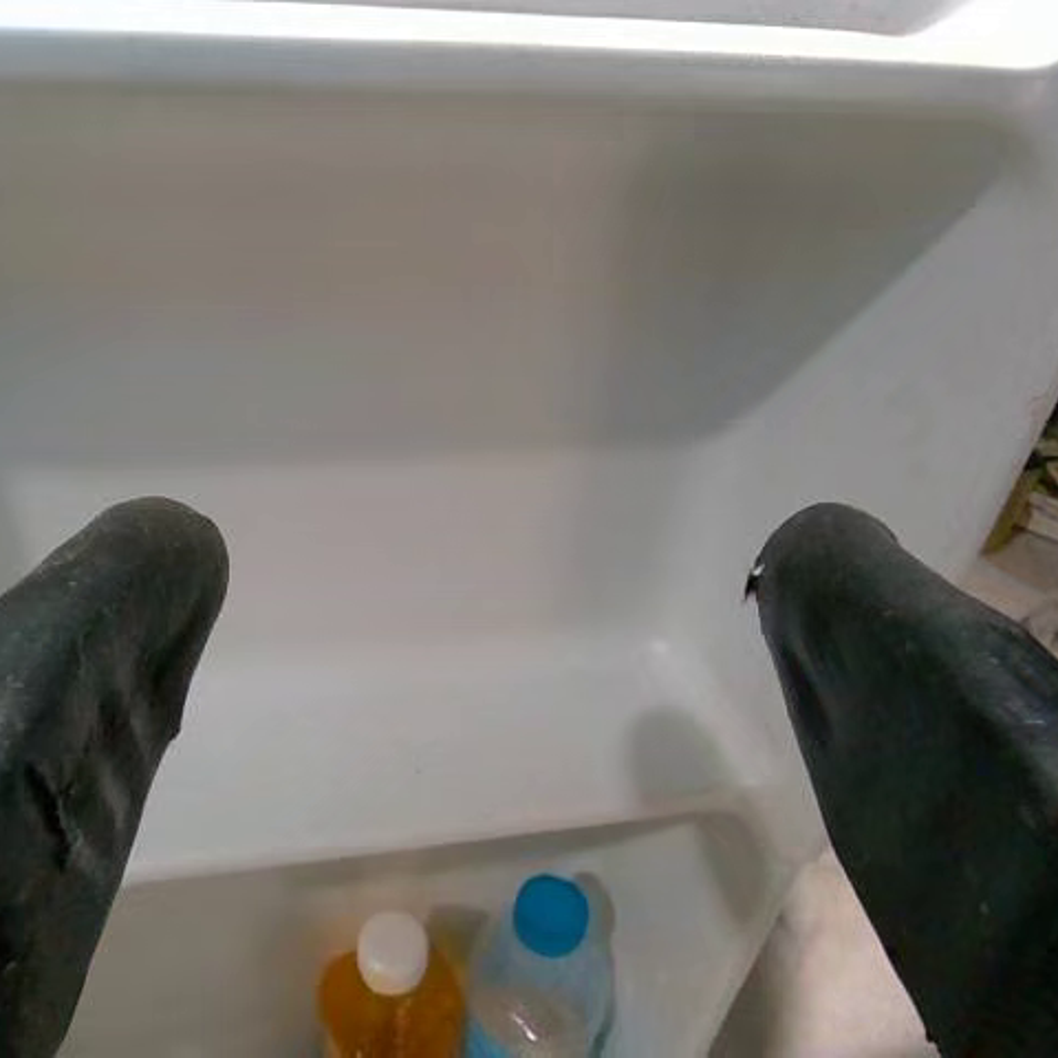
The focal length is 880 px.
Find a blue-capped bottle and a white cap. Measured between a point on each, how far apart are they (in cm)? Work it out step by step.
Blue-capped bottle: pixel (541, 964), depth ≈ 36.7 cm
White cap: pixel (391, 937), depth ≈ 36.4 cm
Offset in the image plane ≈ 6.4 cm
Depth offset = 36.7 − 36.4 = 0.3 cm
Straight-line distance = √(offset in the image plane² + depth offset²) = √(6.4² + 0.3²) = 6.4 cm
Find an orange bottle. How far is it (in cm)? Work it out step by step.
Position in the image: (391, 997)
Edges: (320, 985), (457, 985)
Size in pixels = 457 − 320 = 137 px
Physical size ≈ 6.2 cm
Distance = focal length × physical size ÷ size in pixels = 880 × 6.2 ÷ 137 = 39.8 cm
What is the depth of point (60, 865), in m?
0.065
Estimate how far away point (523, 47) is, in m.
0.136
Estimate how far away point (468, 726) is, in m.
0.278
